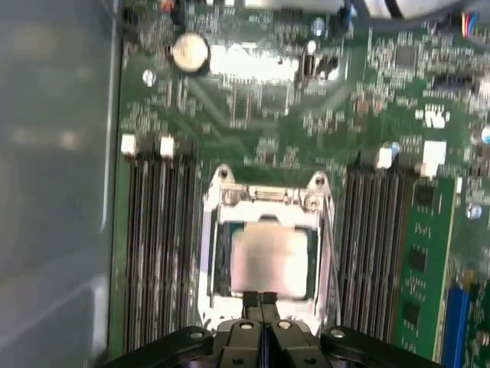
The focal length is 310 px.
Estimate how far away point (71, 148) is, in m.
0.13
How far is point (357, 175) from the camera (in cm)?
17.1
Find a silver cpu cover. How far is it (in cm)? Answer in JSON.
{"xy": [264, 243], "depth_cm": 17.0}
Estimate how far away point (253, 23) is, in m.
0.17
